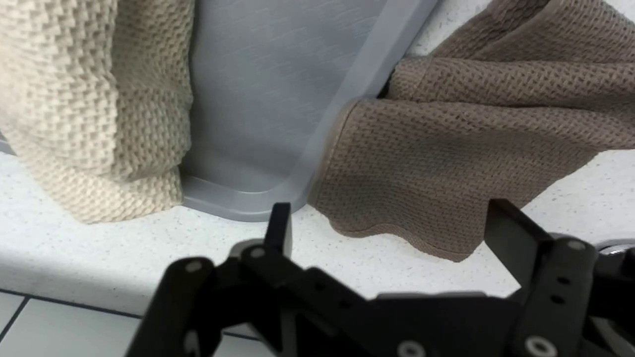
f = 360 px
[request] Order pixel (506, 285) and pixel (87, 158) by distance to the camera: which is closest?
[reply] Pixel (87, 158).
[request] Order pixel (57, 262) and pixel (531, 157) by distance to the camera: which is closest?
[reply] Pixel (531, 157).
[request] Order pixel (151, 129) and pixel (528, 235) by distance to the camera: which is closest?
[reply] Pixel (528, 235).
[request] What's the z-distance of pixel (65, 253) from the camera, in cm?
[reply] Roughly 35.6 centimetres.
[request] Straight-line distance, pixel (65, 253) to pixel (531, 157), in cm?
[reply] Roughly 41.7 centimetres.
